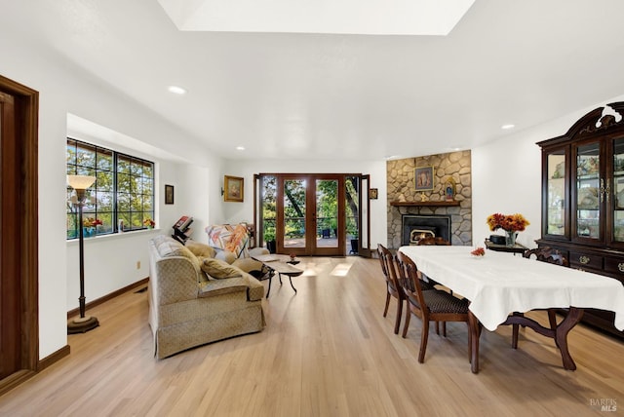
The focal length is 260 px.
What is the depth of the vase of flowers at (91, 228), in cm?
322.9
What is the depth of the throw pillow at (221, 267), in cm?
257.0
